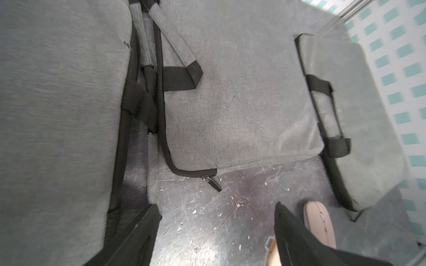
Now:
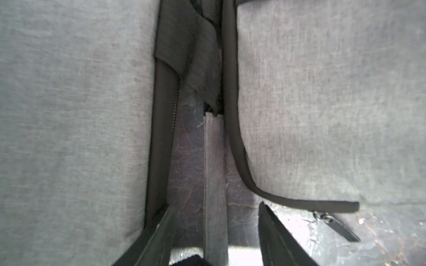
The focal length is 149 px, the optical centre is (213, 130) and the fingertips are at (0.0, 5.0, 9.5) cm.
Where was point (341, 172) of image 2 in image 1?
[207, 155]
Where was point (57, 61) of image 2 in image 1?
[59, 106]
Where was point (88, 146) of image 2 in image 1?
[77, 150]
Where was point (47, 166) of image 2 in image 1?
[46, 163]
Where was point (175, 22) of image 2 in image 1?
[132, 93]
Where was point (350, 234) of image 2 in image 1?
[217, 186]
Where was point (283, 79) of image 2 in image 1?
[184, 121]
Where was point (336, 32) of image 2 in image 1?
[202, 105]
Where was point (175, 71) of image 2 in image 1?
[131, 113]
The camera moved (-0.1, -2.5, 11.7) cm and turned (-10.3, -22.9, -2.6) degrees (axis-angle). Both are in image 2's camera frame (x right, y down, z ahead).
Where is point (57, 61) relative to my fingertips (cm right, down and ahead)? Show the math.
Match in image 1: (59, 106)
Lens distortion: small
Corrected for the turn = (59, 106) rotated by (10.3, 22.9, 2.6) degrees = (148, 83)
Shift in x = 148 - 57 = 91 px
Pixels from centre = 148 - 213 = -65 px
Depth = (focal length × move right - pixels from centre × move ahead) / shift = (149 × (-0.1) - (-65) × 11.7) / 91 = (-14.9 - (-760.5)) / 91 = 745.6 / 91 = 8.2 cm
Right of the camera ≈ -8.6 cm
Down from the camera ≈ -3.5 cm
Offset = (right, down, depth) - fingertips = (-8.6, -3.5, 8.2) - (0.0, 5.0, 9.5) = (-8.6, -8.5, -1.3) cm
If I closed now, would that point be between the fingertips? no
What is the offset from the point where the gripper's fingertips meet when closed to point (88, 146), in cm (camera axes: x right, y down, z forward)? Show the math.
Match in image 1: (77, 150)
Lens distortion: small
Corrected for the turn = (77, 150) rotated by (10.3, 22.9, 2.6) degrees = (161, 118)
Shift in x = 161 - 88 = 73 px
Pixels from centre = 161 - 213 = -52 px
Depth = (focal length × move right - pixels from centre × move ahead) / shift = (149 × (-0.1) - (-52) × 11.7) / 73 = (-14.9 - (-608.4)) / 73 = 593.5 / 73 = 8.1 cm
Right of the camera = (x - centre x) × depth / focal length = (88 - 213) × 8.1 / 149 = -6.8 cm
Down from the camera = (y - centre y) × depth / focal length = (146 - 130) × 8.1 / 149 = 0.9 cm
Offset = (right, down, depth) - fingertips = (-6.8, 0.9, 8.1) - (0.0, 5.0, 9.5) = (-6.8, -4.1, -1.4) cm
If I closed now, would that point be between the fingertips? no
